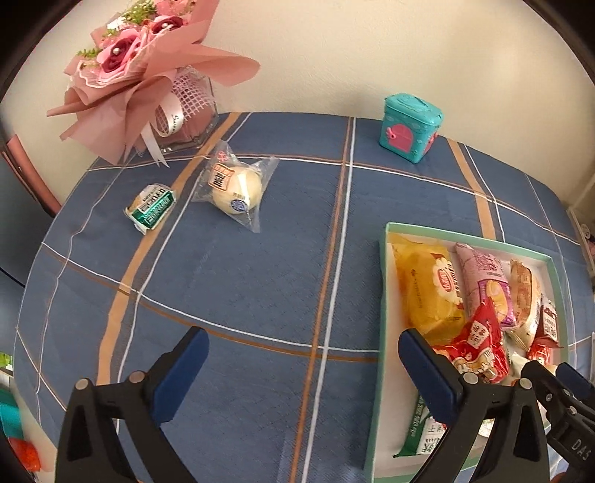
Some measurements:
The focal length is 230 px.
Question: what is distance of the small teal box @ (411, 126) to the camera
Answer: 9.7 in.

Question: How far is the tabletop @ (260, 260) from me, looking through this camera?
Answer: 8.8 in.

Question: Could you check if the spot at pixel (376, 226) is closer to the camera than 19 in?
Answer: Yep.

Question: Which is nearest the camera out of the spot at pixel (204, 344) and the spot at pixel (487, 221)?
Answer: The spot at pixel (204, 344).

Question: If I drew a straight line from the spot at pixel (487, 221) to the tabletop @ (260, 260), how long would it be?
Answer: 12.0 in.

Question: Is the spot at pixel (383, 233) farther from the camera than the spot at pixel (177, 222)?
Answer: Nope.

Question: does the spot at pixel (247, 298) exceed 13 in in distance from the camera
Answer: Nope.

